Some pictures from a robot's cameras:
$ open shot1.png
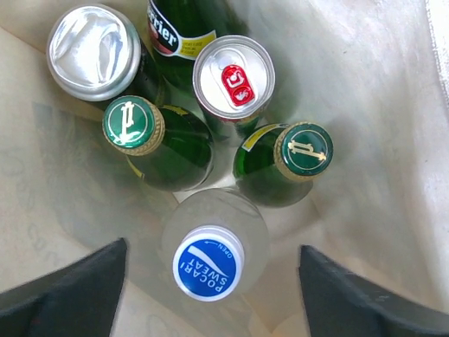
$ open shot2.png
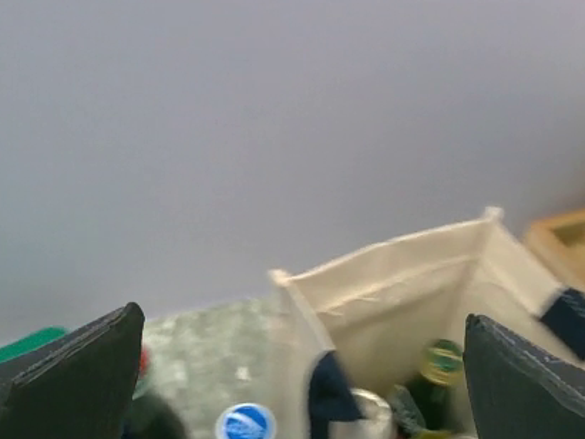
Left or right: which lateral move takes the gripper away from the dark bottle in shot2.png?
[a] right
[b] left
b
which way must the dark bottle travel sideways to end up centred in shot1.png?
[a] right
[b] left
a
